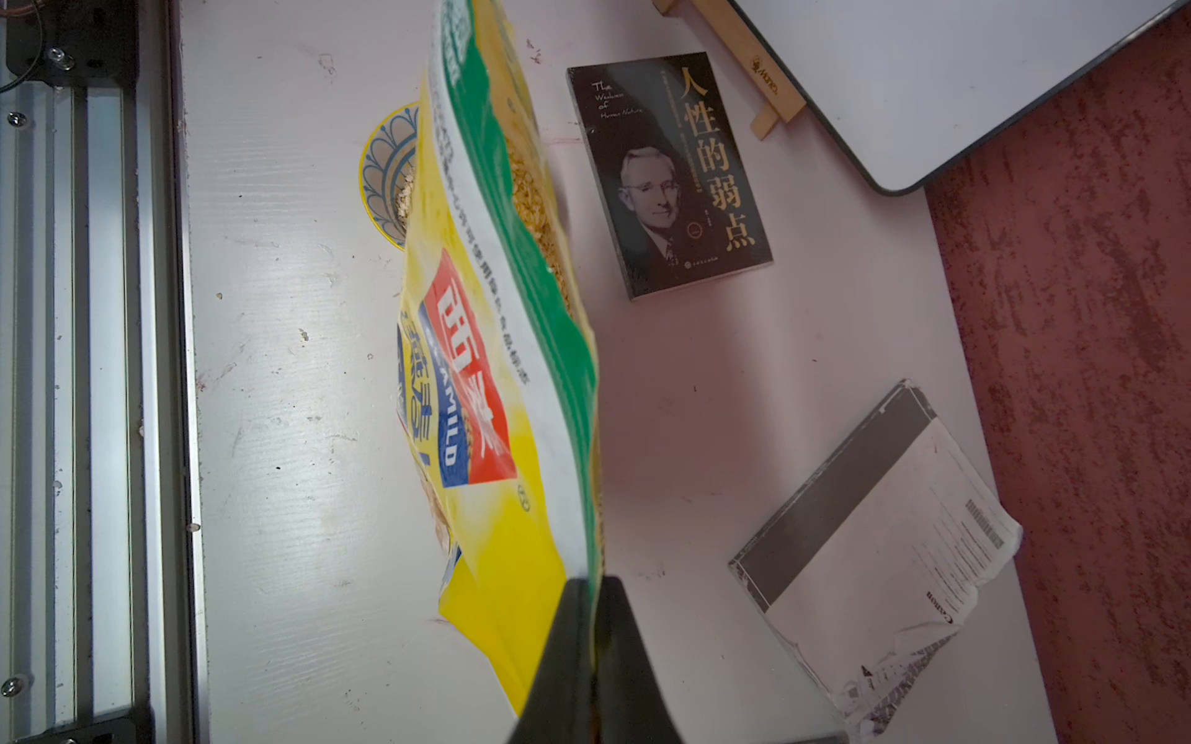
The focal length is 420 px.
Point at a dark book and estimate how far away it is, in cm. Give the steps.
Location: (680, 205)
Opposite edges: (638, 60), (702, 280)
Apparent size = sqrt((702 - 638)^2 + (280 - 60)^2) = 229 px
True size: about 20.7 cm
Depth = focal length * true size / apparent size = 420 * 20.7 / 229 = 38.0 cm
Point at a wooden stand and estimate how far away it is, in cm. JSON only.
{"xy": [783, 97], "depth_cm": 37.8}
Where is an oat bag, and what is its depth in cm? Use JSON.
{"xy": [498, 342], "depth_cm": 9.6}
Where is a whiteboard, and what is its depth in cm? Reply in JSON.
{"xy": [915, 75], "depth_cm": 33.8}
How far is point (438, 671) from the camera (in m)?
0.308
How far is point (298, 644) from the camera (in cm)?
29.2
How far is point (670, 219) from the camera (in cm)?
38.2
